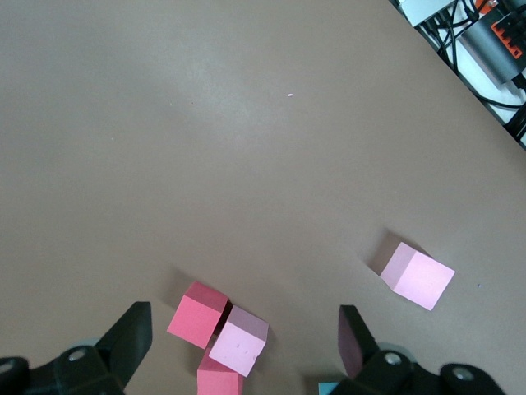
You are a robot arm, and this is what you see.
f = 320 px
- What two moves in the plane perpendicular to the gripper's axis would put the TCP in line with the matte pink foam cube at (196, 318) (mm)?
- 88 mm to the left / 127 mm down
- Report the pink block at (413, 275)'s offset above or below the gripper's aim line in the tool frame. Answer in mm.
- 60 mm down
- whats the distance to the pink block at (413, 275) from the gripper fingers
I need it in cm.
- 33.5 cm
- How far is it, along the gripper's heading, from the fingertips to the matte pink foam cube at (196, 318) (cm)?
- 27.0 cm
